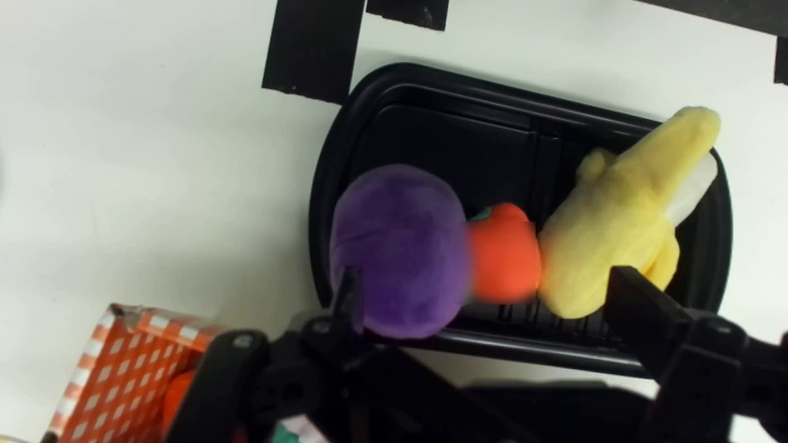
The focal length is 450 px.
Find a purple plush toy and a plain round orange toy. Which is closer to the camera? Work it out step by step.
Purple plush toy: pixel (398, 231), depth ≈ 19.4 cm
Plain round orange toy: pixel (505, 245), depth ≈ 23.3 cm
Comparison: 19.4 < 23.3
Answer: purple plush toy
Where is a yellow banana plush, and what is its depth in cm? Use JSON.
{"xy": [608, 229], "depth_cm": 23.0}
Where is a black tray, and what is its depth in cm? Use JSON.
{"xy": [502, 139], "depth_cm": 28.3}
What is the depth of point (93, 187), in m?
0.247
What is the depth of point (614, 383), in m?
0.300
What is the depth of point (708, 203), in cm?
27.9
